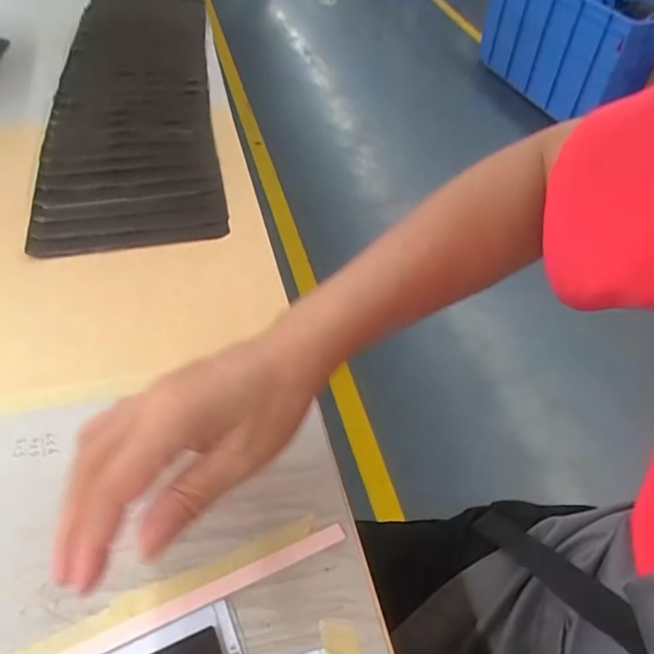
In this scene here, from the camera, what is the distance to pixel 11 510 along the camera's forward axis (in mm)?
323

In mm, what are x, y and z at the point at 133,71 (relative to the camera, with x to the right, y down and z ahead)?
(-241, -319, 675)

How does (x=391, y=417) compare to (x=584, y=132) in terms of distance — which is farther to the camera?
(x=391, y=417)

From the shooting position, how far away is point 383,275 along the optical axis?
0.314m

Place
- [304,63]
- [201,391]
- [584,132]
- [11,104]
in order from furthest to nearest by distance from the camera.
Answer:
[304,63], [11,104], [584,132], [201,391]

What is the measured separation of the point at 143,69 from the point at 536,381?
3.364 feet

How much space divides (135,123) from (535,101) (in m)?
2.178

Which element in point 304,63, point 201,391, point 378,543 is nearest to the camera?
point 201,391

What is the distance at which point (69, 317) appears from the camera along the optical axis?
421 mm

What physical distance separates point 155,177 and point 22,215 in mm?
123

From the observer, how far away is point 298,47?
2.486m

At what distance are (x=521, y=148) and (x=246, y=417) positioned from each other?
250 mm

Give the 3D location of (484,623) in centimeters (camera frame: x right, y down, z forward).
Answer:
(11.4, 21.5, 39.2)

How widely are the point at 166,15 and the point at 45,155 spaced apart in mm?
387

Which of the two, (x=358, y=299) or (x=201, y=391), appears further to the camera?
(x=358, y=299)

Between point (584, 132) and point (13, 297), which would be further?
point (13, 297)

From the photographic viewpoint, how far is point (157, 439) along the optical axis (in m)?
0.241

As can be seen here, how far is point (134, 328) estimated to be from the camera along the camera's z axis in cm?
41.6

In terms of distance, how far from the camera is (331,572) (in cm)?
30.8

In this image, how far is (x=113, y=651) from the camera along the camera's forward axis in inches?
10.91

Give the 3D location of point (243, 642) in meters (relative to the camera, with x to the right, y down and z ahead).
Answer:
(-0.044, 0.164, 0.284)

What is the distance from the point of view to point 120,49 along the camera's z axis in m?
0.699

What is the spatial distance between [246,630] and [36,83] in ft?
2.097
